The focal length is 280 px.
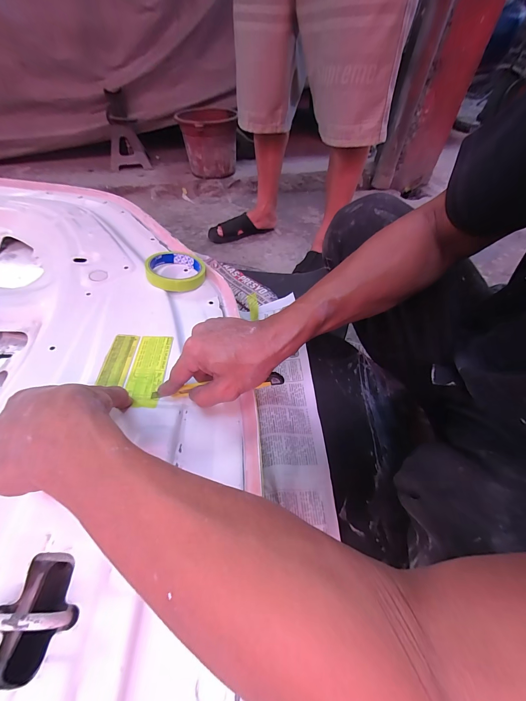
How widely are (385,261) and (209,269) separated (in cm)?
29.4

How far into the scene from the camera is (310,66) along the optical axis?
60.9 cm

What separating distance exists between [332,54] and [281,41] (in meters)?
0.21

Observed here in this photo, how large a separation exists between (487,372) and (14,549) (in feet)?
1.36

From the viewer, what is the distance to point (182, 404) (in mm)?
321

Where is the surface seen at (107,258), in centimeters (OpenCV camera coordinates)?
(-26.4, -15.7, 48.2)

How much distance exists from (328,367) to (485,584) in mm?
318

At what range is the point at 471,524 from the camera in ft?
0.51

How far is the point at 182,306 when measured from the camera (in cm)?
42.8

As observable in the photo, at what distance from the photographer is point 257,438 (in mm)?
307

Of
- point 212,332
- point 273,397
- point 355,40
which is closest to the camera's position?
point 212,332

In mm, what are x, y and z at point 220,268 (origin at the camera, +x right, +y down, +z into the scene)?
(-92, -178, 616)

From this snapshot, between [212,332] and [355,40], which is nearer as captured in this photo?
[212,332]

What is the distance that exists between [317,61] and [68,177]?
51.18 inches

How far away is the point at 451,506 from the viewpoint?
168 millimetres

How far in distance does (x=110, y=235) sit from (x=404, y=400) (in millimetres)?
654

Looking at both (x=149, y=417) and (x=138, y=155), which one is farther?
(x=138, y=155)

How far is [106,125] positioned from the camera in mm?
1328

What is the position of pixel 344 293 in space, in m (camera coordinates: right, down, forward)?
(0.081, -0.057, 0.284)

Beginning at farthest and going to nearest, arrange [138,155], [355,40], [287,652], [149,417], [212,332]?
[138,155]
[355,40]
[149,417]
[212,332]
[287,652]

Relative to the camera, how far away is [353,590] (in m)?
0.12

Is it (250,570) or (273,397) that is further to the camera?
(273,397)

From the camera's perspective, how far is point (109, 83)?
1343 mm
